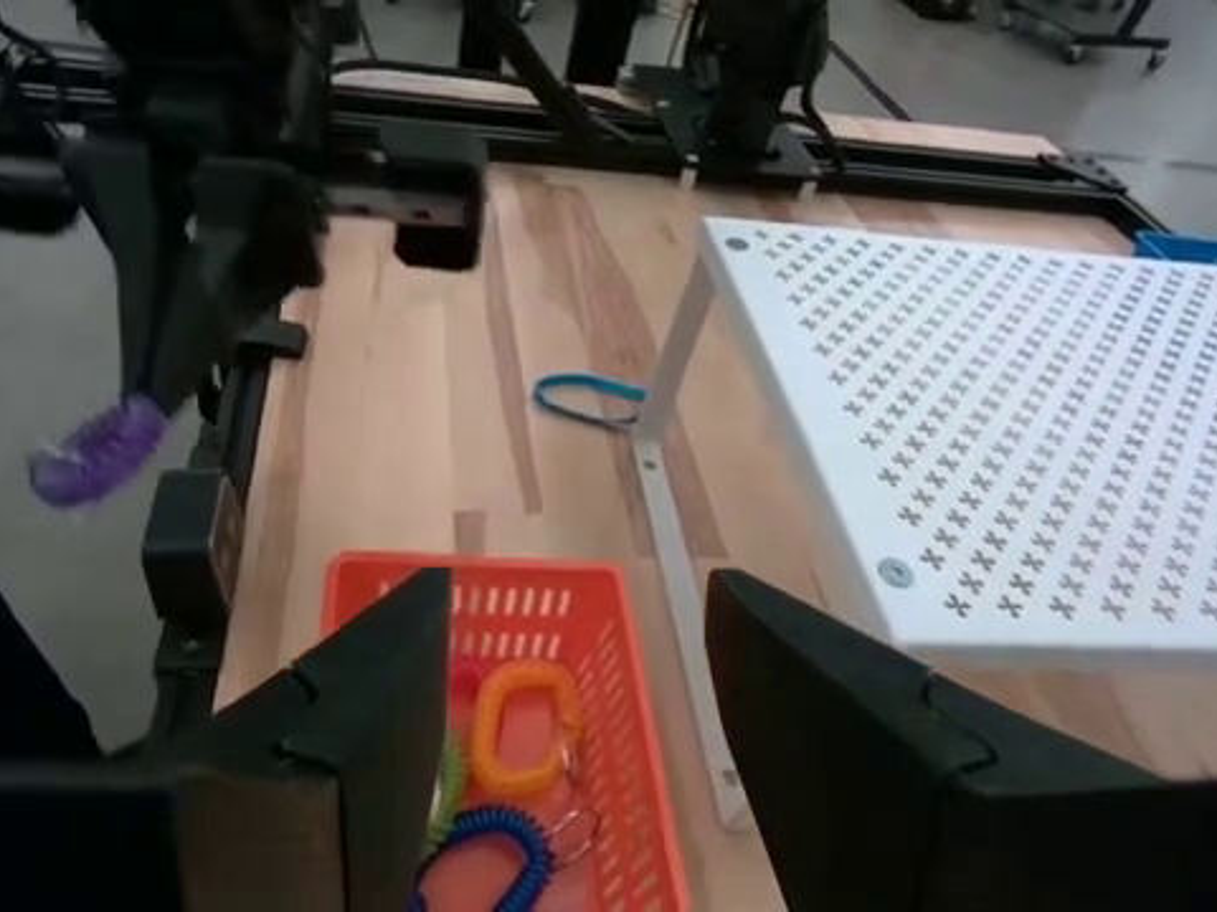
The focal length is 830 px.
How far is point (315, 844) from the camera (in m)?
0.055
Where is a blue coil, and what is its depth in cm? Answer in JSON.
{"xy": [493, 819], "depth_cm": 29.0}
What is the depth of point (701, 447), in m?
0.462
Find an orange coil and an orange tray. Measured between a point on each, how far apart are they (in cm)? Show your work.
Orange coil: at (521, 675), depth: about 32.6 cm
Orange tray: at (538, 609), depth: about 32.5 cm
Gap across the image: about 2.7 cm
Depth gap = 32.6 - 32.5 = 0.1 cm
Straight-line distance = sqrt(gap across the image^2 + depth gap^2) = sqrt(2.7^2 + 0.1^2) = 2.7 cm
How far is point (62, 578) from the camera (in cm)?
134.7
